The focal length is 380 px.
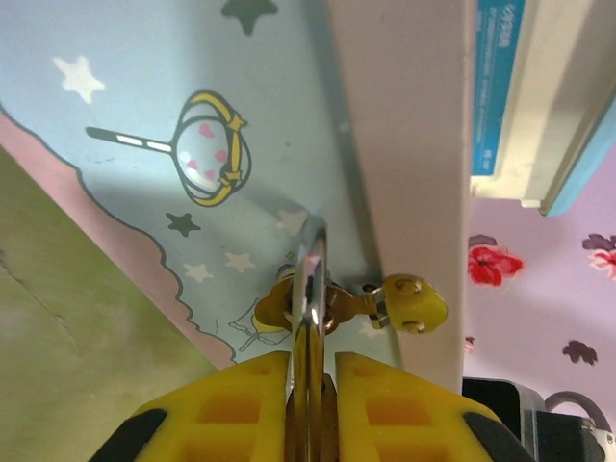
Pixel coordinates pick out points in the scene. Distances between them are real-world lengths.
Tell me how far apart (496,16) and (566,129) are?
0.106 metres

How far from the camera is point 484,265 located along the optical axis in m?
0.626

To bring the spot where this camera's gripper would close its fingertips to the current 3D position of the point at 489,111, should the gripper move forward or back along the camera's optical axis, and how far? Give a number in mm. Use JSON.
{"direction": "forward", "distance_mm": 158}

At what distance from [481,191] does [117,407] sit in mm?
346

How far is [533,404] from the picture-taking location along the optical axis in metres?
0.159

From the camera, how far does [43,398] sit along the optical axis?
0.081 meters

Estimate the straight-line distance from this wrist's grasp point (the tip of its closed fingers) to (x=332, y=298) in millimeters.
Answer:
20

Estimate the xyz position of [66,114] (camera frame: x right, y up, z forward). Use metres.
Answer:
(-0.038, 0.018, 0.059)

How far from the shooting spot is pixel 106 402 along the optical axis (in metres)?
0.096

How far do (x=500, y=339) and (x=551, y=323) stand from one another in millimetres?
79

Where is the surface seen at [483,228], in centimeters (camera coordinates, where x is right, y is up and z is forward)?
(30.0, 0.4, 64.3)

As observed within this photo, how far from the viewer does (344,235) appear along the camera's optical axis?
72 mm

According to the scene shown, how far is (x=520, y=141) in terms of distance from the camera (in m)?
0.275

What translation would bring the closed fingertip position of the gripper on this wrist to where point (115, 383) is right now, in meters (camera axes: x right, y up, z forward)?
(-0.052, -0.010, 0.003)

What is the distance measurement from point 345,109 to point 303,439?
53 millimetres

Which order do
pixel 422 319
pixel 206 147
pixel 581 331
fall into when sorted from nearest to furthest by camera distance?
pixel 206 147 < pixel 422 319 < pixel 581 331

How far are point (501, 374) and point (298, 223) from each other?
24.65 inches

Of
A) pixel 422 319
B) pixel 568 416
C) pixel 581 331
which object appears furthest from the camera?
pixel 581 331

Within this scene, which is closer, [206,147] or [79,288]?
[206,147]

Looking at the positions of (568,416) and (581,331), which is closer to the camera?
(568,416)

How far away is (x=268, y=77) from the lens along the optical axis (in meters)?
0.053

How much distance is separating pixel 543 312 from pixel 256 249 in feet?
2.092

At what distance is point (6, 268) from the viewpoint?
0.074 metres

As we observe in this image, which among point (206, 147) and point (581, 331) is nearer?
point (206, 147)

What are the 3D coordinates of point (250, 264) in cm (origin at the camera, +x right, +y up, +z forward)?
(-1.3, -0.7, 8.3)

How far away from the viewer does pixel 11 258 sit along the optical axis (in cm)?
7.5

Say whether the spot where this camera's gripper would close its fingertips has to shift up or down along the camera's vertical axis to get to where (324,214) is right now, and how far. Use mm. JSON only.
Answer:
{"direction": "up", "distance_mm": 33}
